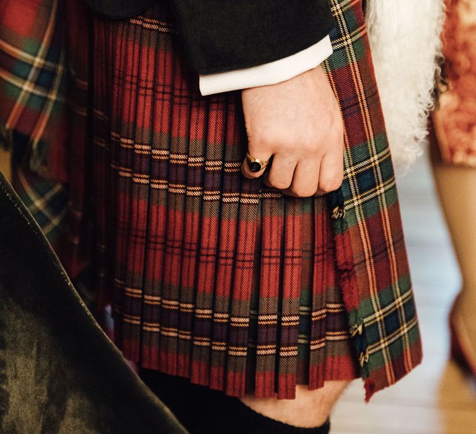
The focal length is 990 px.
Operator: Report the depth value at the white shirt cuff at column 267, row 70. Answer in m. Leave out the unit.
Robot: 0.79
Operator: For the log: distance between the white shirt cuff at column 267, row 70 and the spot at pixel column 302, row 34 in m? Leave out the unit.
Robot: 0.04
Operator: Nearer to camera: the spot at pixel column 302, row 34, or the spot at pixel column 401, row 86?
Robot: spot at pixel column 302, row 34
